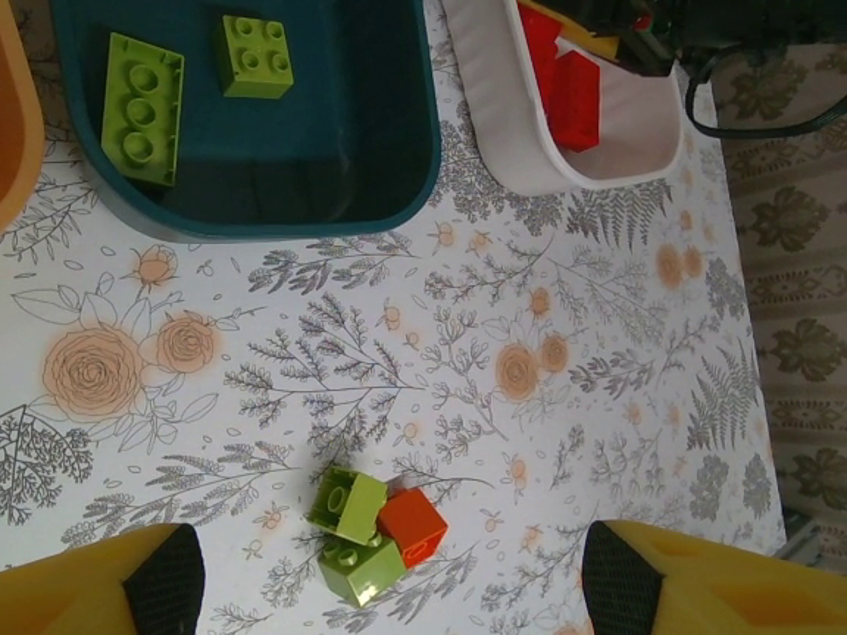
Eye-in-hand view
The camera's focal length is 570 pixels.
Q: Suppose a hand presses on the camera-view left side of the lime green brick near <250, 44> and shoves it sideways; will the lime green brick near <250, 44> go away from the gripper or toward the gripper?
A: toward the gripper
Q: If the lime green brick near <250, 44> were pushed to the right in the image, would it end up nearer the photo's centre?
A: yes
